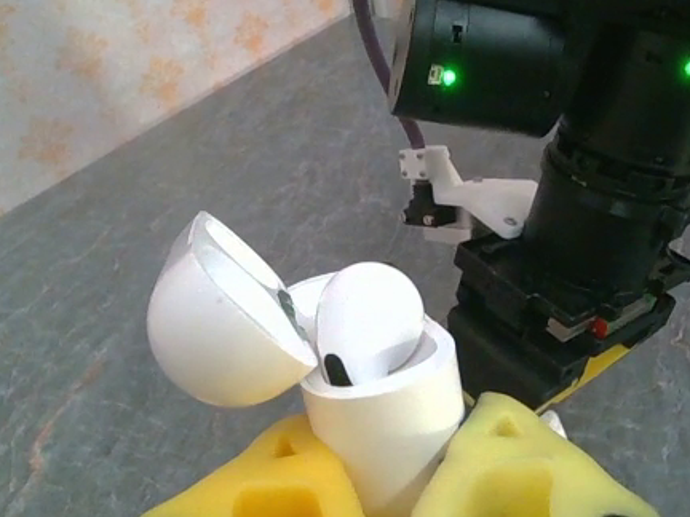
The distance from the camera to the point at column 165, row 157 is 641 mm.
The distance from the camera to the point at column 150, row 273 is 502 mm.
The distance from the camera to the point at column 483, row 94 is 213 mm.
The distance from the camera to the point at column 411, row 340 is 84 mm.
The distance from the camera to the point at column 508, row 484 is 72 mm.
